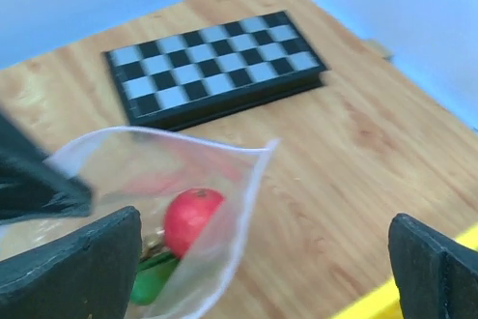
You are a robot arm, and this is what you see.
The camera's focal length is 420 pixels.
> How far would my fingertips travel in a straight line to get to the red apple at pixel (195, 204) in centimetres? Return JSON.
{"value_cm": 29.0}
